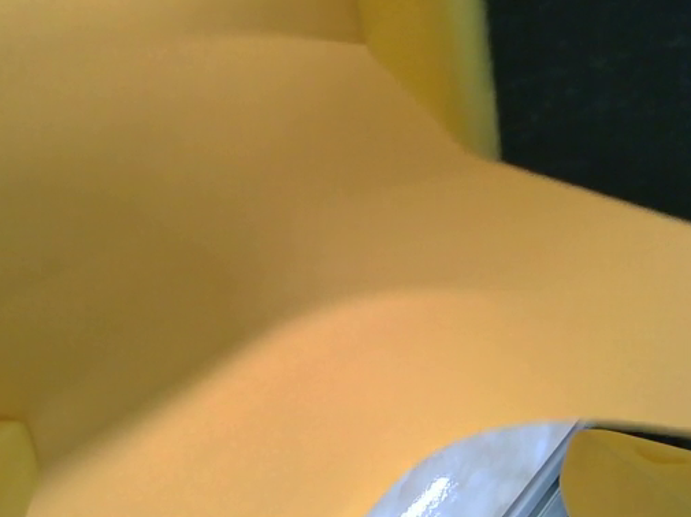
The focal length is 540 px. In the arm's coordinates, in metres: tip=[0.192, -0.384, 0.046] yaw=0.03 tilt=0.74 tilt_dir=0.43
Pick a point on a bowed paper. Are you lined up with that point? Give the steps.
Bowed paper: pixel (208, 196)
Spot straight below the gripper: (210, 393)
Error right in the image ≈ 0.001 m
Error up in the image ≈ 0.042 m
Image right, in the arm's axes = (cos(yaw), sin(yaw)) = (cos(0.03), sin(0.03)) = (1.000, 0.030)
Image up, in the arm's axes = (-sin(yaw), cos(yaw)) = (-0.030, 1.000)
Move = error right × image right + error up × image up = 0.001 × (1.000, 0.030) + 0.042 × (-0.030, 1.000) = (0.000, 0.042) m
Goal = tip + move = (0.192, -0.384) + (0.000, 0.042) = (0.192, -0.342) m
Length of the move = √(0.000² + 0.042²) = 0.042 m
Lined up (within 0.02 m)? 0.042 ≥ 0.02, so no
